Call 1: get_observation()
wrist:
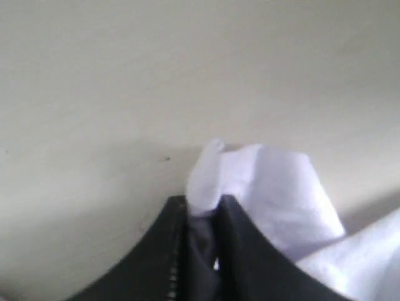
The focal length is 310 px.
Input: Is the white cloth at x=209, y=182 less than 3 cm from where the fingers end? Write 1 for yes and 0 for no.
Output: 1
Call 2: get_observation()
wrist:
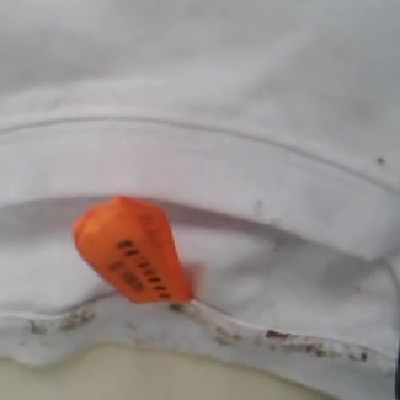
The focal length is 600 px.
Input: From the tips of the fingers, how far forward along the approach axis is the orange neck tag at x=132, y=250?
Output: 1.6 cm
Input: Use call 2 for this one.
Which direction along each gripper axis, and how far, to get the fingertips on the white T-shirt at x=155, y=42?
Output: Left by 0.1 cm, up by 5.4 cm and forward by 4.3 cm
